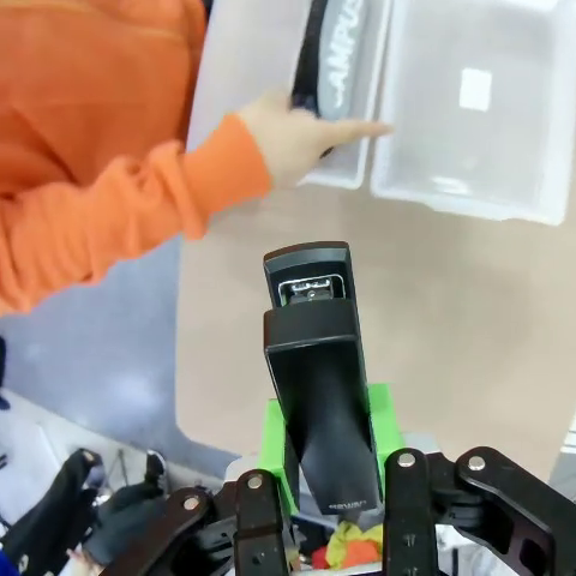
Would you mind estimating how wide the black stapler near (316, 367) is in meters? Approx. 0.026 m
